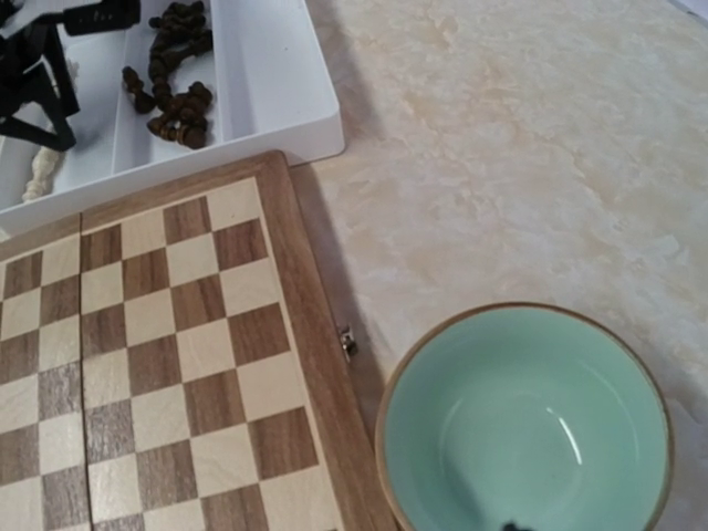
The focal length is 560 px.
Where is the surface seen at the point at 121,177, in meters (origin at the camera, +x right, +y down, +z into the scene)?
(-0.150, -0.058, 0.354)

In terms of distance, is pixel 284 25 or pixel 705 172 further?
pixel 284 25

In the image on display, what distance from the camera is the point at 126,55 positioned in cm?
49.2

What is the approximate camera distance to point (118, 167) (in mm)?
402

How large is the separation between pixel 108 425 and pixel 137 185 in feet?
0.534

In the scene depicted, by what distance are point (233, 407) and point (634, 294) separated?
0.755 ft

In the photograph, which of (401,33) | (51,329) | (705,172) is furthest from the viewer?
(401,33)

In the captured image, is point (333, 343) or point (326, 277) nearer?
point (333, 343)

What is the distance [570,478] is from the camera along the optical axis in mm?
229

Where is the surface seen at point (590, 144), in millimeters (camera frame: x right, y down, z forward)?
(167, -84, 368)

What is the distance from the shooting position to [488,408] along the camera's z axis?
25.5 centimetres

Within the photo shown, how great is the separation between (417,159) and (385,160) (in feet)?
0.072

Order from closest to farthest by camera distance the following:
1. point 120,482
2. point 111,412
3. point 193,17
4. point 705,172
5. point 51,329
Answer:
1. point 120,482
2. point 111,412
3. point 51,329
4. point 705,172
5. point 193,17

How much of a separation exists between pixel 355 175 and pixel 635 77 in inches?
9.24

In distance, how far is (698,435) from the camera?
257 mm

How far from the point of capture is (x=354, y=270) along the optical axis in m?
0.338

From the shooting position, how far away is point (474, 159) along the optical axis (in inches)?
14.67

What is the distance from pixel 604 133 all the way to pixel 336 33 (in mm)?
241

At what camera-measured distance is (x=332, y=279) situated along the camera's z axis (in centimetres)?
33.7

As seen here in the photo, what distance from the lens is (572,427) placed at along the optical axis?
0.240 m

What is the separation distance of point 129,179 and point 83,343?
114mm

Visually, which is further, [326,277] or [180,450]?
[326,277]

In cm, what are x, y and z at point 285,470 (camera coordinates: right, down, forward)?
(-2.9, 9.6, 25.4)
